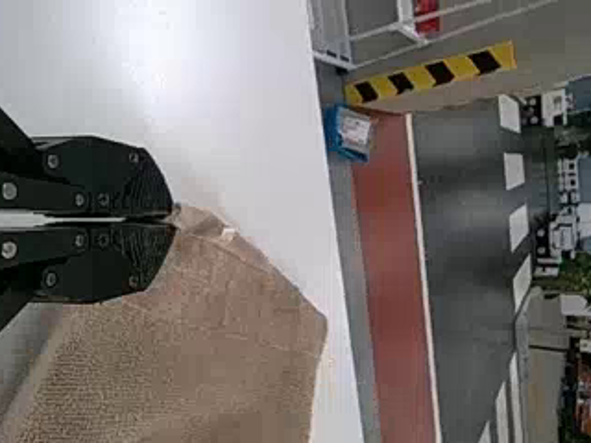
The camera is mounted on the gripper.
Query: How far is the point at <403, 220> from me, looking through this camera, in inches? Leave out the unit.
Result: 104.6
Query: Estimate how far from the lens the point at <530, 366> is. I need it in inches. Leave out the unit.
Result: 238.6
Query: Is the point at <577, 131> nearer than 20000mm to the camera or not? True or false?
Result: true
